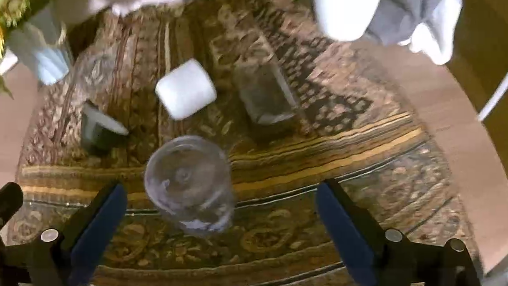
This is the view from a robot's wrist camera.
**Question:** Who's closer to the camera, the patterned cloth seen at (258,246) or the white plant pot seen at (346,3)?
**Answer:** The patterned cloth is closer to the camera.

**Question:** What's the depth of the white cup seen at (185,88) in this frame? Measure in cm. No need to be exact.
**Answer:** The depth is 33 cm.

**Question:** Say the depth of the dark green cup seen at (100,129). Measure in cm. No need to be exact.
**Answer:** 31 cm, roughly.

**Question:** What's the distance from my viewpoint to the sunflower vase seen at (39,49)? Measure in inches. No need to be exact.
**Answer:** Approximately 15 in.

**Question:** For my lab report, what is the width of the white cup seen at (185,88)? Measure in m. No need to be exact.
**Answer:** Best guess: 0.07 m.

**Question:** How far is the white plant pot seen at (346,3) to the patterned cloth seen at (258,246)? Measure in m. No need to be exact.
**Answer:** About 0.39 m apart.

